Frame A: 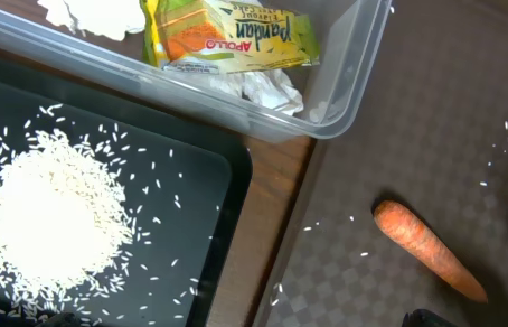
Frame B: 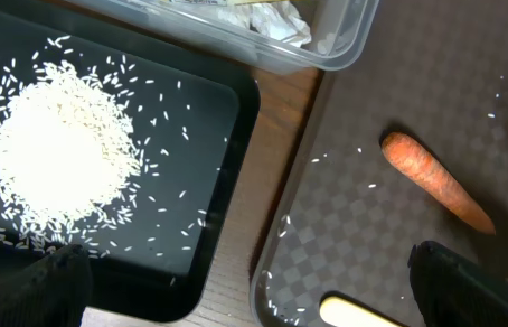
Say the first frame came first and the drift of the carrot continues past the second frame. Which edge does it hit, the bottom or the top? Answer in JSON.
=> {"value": "the top"}
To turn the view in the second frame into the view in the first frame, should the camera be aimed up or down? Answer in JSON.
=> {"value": "up"}
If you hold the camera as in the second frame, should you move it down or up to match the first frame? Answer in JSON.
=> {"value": "up"}
